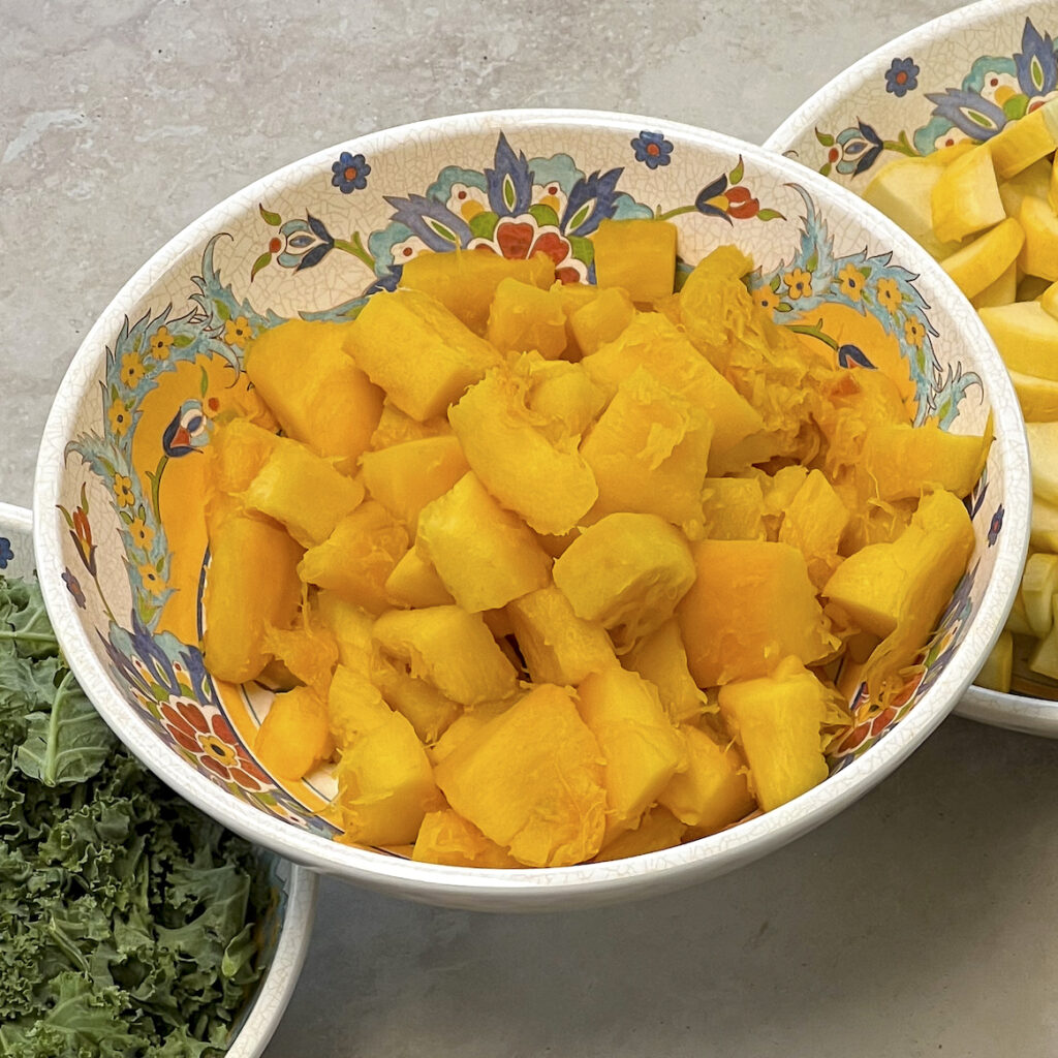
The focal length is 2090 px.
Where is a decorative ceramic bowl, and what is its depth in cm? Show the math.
Pixel: (332, 274)
Endpoints: (35, 533), (975, 325)
Span in pixels = sqrt((975 - 35)^2 + (533 - 325)^2) = 963 px
Actual span ≈ 24.6 cm
Distance = focal length * actual span / span in pixels = 2090 * 24.6 / 963 = 53.4 cm
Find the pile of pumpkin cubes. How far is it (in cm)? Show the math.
Pixel: (569, 554)
Endpoints: (210, 585), (966, 517)
Span in pixels = sqrt((966 - 210)^2 + (585 - 517)^2) = 759 px
Actual span ≈ 17.9 cm
Distance = focal length * actual span / span in pixels = 2090 * 17.9 / 759 = 49.3 cm
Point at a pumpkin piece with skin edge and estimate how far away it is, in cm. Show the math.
Pixel: (537, 787)
Endpoints: (499, 715), (571, 864)
Span in pixels = sqrt((571 - 499)^2 + (864 - 715)^2) = 165 px
Actual span ≈ 3.7 cm
Distance = focal length * actual span / span in pixels = 2090 * 3.7 / 165 = 46.9 cm
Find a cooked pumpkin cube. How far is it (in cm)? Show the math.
Pixel: (907, 579)
Endpoints: (805, 659), (960, 500)
Span in pixels = sqrt((960 - 805)^2 + (659 - 500)^2) = 222 px
Actual span ≈ 5.2 cm
Distance = focal length * actual span / span in pixels = 2090 * 5.2 / 222 = 49.0 cm
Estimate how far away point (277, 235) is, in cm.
55.0
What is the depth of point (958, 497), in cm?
50.8
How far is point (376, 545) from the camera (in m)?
0.502
